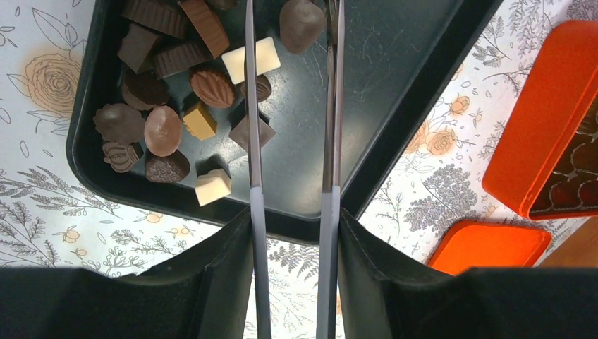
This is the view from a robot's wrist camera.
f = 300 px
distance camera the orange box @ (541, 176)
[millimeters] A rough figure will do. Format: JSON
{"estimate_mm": 282}

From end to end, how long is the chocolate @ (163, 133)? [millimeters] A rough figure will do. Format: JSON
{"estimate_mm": 36}

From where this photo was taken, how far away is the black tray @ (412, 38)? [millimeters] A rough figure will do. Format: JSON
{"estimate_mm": 244}

